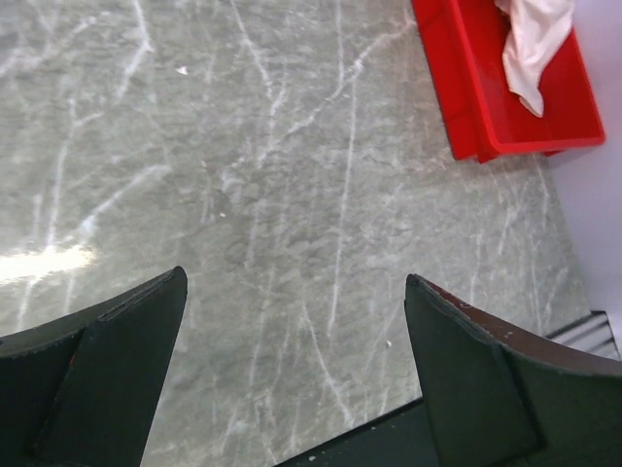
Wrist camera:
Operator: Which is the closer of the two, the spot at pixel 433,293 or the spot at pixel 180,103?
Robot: the spot at pixel 433,293
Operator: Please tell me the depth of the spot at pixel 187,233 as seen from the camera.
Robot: 373 mm
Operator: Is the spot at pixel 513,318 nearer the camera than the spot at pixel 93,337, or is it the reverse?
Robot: the spot at pixel 93,337
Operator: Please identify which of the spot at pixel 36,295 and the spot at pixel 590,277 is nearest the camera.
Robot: the spot at pixel 36,295
